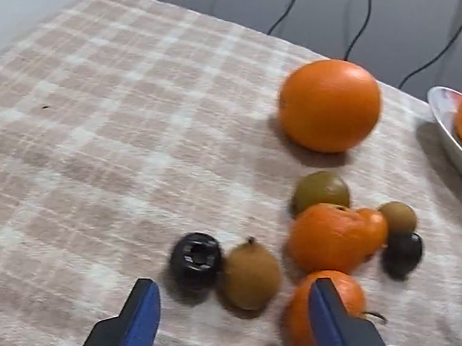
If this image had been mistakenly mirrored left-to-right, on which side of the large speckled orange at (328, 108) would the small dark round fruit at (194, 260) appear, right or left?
right
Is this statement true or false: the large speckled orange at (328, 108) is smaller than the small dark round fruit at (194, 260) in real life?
false
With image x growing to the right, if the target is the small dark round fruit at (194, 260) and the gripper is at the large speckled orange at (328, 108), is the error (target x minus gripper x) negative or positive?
negative
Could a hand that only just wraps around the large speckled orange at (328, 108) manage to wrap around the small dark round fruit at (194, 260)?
yes
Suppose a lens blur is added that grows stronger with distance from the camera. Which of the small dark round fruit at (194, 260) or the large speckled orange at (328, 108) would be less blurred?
the small dark round fruit
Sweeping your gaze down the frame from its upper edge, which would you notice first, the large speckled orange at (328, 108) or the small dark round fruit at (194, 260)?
the large speckled orange
